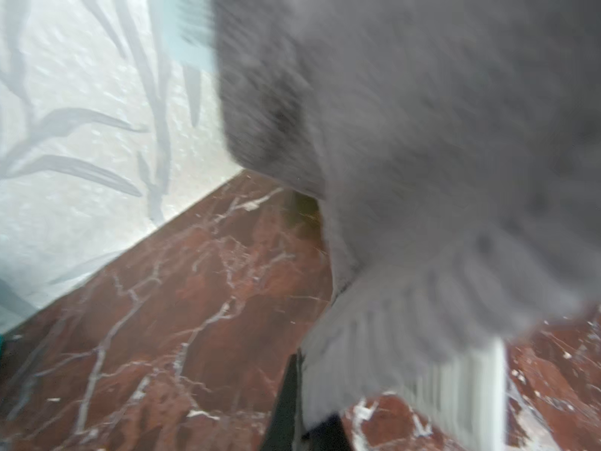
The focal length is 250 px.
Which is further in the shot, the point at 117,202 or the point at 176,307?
the point at 117,202

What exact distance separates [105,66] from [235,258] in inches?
11.53

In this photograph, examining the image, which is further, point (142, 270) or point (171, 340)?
point (142, 270)

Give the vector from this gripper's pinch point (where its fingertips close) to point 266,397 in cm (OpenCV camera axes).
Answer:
(-2.8, 7.5, 10.4)

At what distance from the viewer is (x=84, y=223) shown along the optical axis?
38.3cm

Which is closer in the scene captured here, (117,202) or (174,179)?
(117,202)

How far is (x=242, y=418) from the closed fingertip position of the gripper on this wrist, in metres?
0.139

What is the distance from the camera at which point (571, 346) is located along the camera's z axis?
0.544 ft

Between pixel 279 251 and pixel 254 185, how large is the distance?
0.154 meters

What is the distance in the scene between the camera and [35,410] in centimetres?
25.1

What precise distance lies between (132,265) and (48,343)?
0.113 metres

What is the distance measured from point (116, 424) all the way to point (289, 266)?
19.4 cm

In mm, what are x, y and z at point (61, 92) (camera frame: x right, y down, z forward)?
(-298, -155, 322)

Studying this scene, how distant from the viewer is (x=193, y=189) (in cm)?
46.3

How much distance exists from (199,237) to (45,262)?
224 millimetres

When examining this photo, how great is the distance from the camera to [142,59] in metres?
0.359

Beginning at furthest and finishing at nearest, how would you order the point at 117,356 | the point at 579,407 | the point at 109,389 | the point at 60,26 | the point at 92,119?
the point at 92,119 > the point at 60,26 > the point at 117,356 > the point at 109,389 > the point at 579,407

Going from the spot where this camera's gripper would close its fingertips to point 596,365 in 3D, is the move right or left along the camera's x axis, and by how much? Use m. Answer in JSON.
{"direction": "right", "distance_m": 0.187}

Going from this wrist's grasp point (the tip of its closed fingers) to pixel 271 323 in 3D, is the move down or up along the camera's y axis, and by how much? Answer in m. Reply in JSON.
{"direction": "down", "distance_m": 0.036}

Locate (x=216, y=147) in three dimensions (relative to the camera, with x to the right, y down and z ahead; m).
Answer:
(-0.153, -0.133, 0.465)

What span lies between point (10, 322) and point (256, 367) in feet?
1.253

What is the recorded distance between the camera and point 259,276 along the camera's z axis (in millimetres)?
284

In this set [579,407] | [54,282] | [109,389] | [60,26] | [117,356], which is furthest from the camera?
[54,282]

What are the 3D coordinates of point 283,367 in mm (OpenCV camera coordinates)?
(-14, 110, 211)

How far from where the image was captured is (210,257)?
0.329m

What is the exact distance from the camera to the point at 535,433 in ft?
0.474

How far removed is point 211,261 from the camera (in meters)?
0.322
